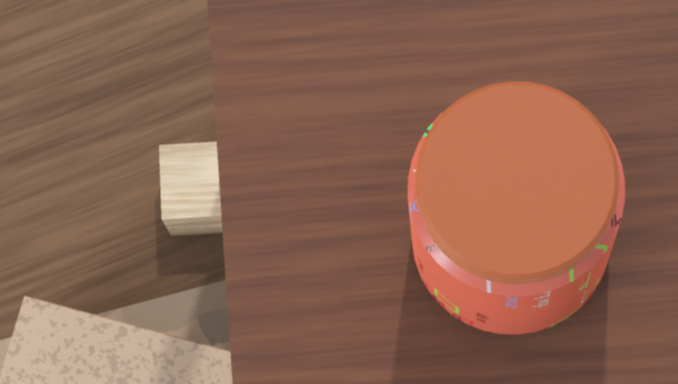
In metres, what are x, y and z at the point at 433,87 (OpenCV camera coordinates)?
(0.044, -0.048, 1.121)

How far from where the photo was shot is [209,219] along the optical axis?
4.963ft

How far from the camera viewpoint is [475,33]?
112.6cm

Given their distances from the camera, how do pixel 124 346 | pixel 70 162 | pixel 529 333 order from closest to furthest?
1. pixel 529 333
2. pixel 124 346
3. pixel 70 162

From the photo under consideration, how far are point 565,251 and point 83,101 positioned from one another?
65.9 centimetres

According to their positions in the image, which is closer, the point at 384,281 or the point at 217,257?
the point at 384,281

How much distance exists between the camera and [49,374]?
1469mm

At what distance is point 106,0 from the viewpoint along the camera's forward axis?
1591 mm

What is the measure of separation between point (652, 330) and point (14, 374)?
508mm

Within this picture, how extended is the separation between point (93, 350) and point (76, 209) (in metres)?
0.13

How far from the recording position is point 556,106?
988mm

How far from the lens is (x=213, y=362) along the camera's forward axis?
1.47 metres

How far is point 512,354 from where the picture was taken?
1.09 m

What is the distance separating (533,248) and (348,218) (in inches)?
6.01

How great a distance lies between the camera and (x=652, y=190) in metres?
1.11

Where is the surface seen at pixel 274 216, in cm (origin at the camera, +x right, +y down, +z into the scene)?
(-2.9, 1.1, 111.2)

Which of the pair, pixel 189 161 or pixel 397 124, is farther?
pixel 189 161
